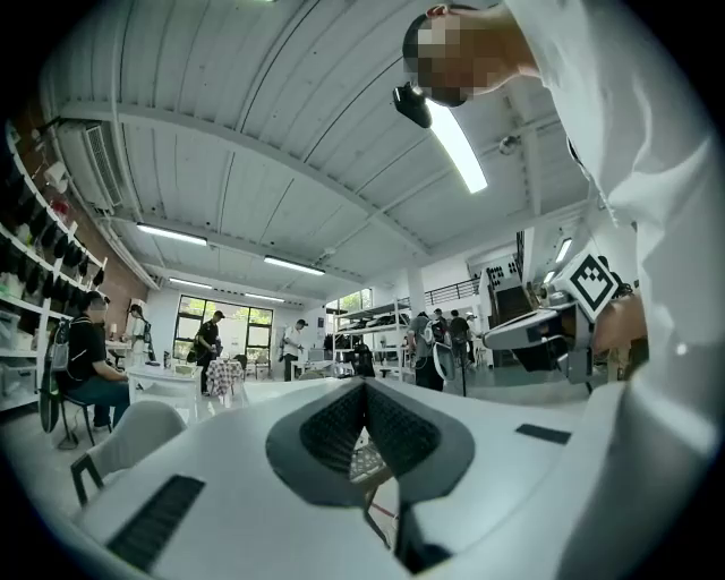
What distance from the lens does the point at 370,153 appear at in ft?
5.110

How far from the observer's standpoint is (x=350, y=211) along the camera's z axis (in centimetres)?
241.5

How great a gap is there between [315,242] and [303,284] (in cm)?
229.2

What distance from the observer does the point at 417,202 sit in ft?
7.322

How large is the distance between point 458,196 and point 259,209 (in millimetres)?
2900

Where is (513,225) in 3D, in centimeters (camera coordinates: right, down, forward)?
(261.2, -112.5, 225.4)

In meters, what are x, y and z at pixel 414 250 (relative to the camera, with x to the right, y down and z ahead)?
(1.128, -0.870, 3.532)

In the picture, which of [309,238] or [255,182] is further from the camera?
[309,238]

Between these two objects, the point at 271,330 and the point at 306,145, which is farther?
the point at 271,330

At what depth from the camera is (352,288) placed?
16.444 feet

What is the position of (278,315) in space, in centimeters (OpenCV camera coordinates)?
(-264.5, 76.9, 508.7)

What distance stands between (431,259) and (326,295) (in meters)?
3.438

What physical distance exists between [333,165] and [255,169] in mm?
944

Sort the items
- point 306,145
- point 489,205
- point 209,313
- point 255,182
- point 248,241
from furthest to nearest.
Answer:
point 209,313
point 248,241
point 489,205
point 255,182
point 306,145

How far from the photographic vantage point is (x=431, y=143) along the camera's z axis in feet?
4.576

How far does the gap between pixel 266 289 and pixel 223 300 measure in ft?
5.450

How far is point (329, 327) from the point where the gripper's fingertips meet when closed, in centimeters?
563.7

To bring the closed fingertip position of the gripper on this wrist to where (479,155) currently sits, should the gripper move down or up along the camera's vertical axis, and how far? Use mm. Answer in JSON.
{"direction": "up", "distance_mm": 1624}

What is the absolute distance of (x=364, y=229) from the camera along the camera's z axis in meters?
2.821

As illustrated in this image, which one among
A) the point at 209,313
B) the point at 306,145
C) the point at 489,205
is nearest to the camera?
the point at 306,145

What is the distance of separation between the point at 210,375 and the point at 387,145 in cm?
456.3

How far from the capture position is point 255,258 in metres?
3.513

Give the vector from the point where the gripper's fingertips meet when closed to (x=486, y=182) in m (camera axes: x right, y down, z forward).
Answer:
(1.310, -1.199, 1.275)

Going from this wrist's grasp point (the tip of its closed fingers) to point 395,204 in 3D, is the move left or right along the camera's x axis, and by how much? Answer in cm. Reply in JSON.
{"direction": "right", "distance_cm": 48.8}

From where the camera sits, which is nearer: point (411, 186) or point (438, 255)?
point (411, 186)

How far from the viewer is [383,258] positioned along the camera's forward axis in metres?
3.831

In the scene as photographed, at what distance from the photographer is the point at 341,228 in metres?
2.779
